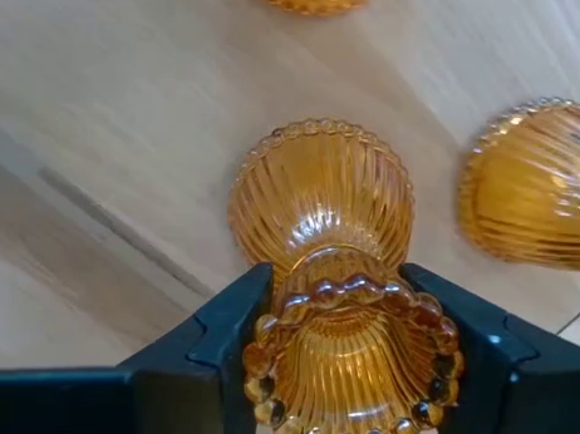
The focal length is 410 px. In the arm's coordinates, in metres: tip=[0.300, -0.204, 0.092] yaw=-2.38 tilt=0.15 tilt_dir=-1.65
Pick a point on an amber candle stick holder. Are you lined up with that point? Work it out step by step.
Amber candle stick holder: pixel (576, 203)
Spot straight below the gripper: (341, 278)
Error right in the image ≈ 0.080 m
Error up in the image ≈ 0.015 m
Image right, in the arm's axes = (cos(yaw), sin(yaw)) = (cos(-2.38), sin(-2.38)) = (-0.724, -0.690)
Image up, in the arm's axes = (-sin(yaw), cos(yaw)) = (0.690, -0.724)
Move = error right * image right + error up * image up = 0.080 * (-0.724, -0.690) + 0.015 * (0.690, -0.724) = (-0.048, -0.066) m
Goal = tip + move = (0.300, -0.204) + (-0.048, -0.066) = (0.252, -0.270) m
Length of the move = sqrt((-0.048)^2 + (-0.066)^2) = 0.082 m
Lined up (within 0.02 m)? 0.082 >= 0.02, so no
